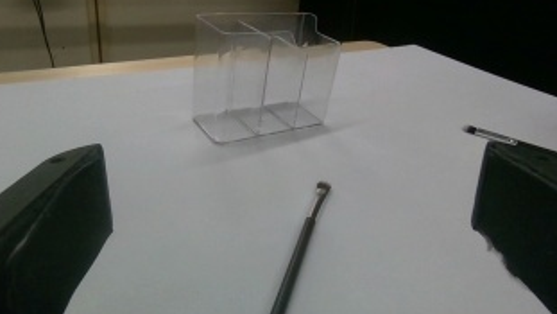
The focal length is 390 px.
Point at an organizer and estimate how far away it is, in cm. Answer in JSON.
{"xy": [267, 58], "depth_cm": 32.3}
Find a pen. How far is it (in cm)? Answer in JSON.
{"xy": [323, 187], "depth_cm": 30.6}
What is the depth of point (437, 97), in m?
0.508
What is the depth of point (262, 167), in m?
0.323
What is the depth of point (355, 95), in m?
0.485
